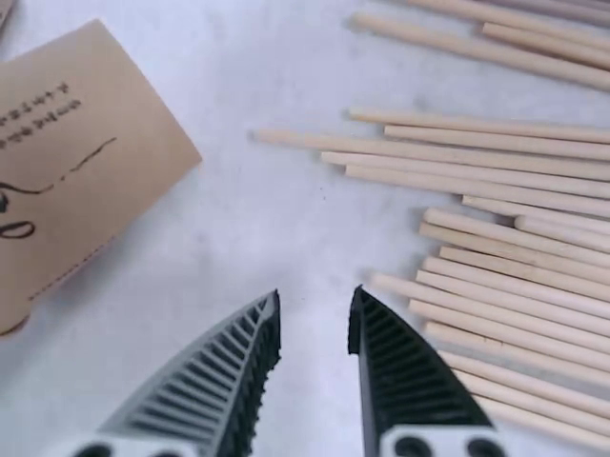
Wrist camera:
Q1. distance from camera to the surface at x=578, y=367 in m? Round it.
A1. 0.14 m

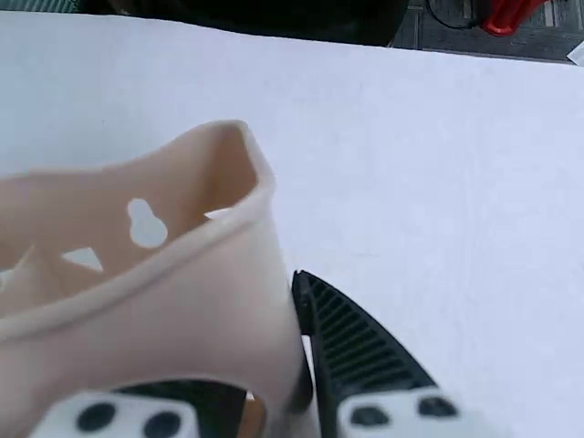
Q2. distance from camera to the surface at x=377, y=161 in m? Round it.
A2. 0.31 m

